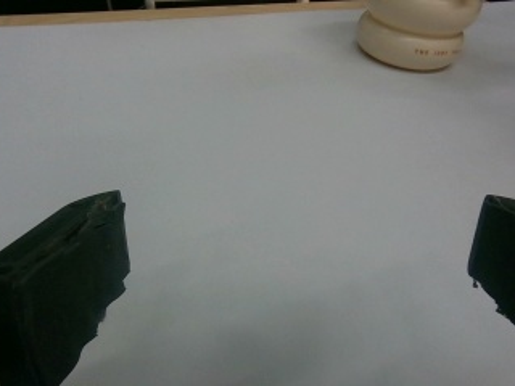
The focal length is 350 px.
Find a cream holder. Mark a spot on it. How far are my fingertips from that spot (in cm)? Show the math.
Where the fingertips would meet: pixel (295, 216), depth ≈ 11.4 cm
Cream holder: pixel (411, 36), depth ≈ 30.7 cm
Ahead = object depth - fingertip depth = 30.7 - 11.4 = 19.3 cm
Right of the fingertips ≈ 11.9 cm
Down from the fingertips ≈ -14.6 cm
Straight-line distance = √(ahead² + right² + down²) = √(19.3² + 11.9² + (-14.6)²) = 27.0 cm
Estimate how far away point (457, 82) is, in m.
0.321
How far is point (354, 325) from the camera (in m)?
0.146
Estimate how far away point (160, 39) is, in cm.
33.6
